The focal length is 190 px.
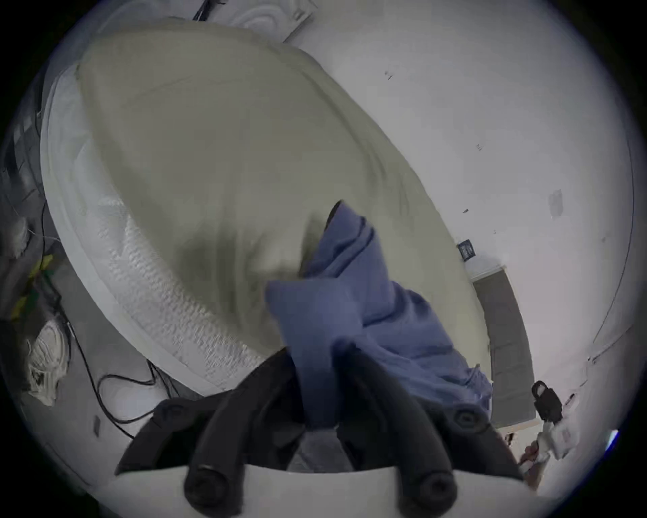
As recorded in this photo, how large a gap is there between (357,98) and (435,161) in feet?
1.947

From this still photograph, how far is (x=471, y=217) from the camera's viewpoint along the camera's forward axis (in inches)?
40.82

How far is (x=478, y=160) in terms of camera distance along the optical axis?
0.798 metres

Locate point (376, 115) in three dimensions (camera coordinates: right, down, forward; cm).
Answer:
(30.5, -83.6, 87.6)

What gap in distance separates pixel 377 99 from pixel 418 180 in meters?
0.535

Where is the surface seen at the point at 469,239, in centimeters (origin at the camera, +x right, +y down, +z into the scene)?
(106.9, -15.1, 113.3)

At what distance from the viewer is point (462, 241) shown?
1170 mm

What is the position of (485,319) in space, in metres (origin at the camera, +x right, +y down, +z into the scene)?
(1.071, 0.396, 0.931)

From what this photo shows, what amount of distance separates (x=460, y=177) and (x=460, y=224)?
33.5 cm

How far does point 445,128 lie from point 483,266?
1.086 metres

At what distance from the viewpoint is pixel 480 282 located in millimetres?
1176

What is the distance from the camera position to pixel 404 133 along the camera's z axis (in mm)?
890

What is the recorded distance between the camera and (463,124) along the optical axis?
2.324 ft

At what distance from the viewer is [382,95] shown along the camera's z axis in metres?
0.787

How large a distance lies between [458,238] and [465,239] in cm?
6.1

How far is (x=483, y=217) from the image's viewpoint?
3.263 feet

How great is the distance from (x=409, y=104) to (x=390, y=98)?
11.6cm

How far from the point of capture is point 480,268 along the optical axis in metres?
1.224
